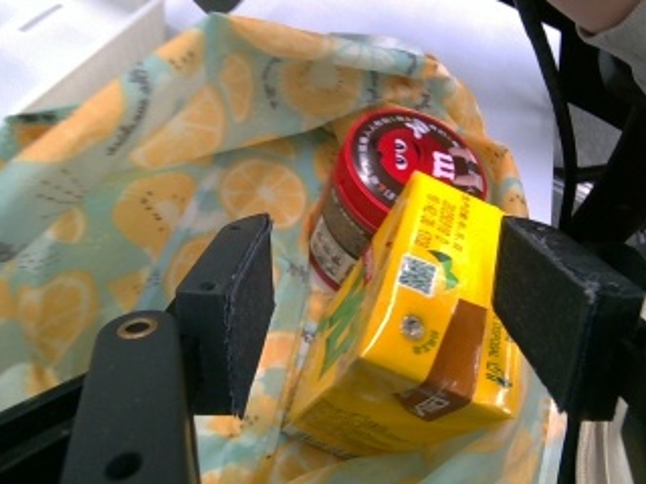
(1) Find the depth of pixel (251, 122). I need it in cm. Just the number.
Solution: 21.8
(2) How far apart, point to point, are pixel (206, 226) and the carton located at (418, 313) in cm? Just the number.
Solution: 14.7
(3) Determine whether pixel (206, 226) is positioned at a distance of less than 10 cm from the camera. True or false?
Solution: false
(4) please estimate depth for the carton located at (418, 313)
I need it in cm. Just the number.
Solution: 10.7
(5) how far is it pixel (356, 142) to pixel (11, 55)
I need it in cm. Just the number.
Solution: 21.1
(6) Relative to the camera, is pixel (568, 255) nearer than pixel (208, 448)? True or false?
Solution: true
